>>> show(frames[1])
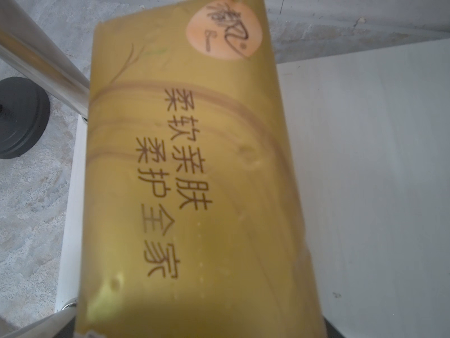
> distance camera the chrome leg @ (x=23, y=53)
0.113 m
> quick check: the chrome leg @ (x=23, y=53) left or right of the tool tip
left
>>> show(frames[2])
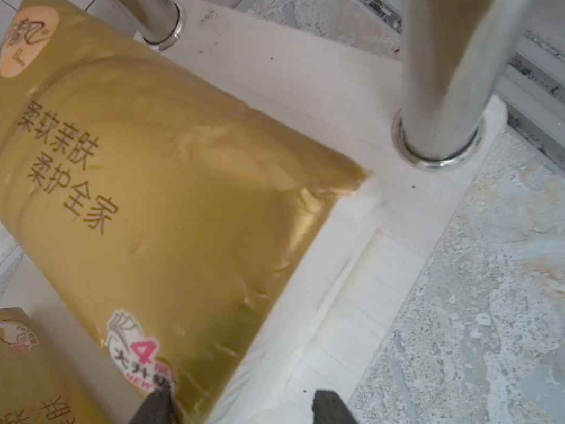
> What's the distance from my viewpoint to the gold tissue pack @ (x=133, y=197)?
0.098 m
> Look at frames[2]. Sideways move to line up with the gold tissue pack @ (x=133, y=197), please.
0.031 m to the left
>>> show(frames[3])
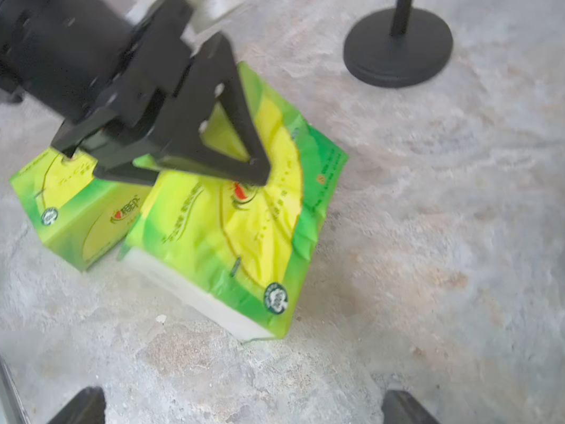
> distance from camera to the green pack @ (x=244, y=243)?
0.200 m
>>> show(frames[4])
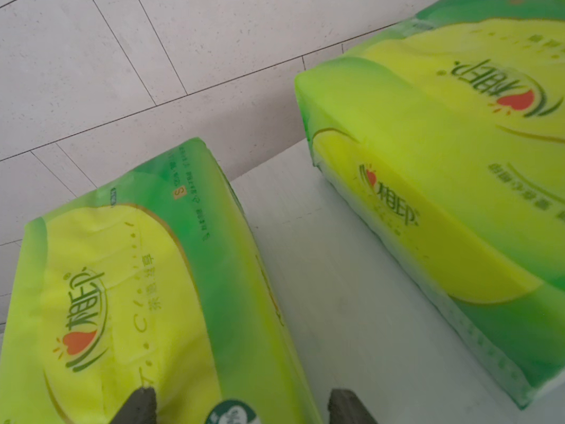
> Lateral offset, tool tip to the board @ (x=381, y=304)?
0.061 m to the right
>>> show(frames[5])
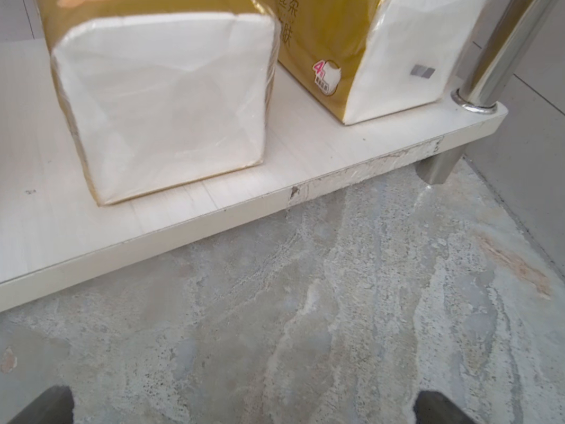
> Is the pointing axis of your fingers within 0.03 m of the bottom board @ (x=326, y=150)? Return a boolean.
false
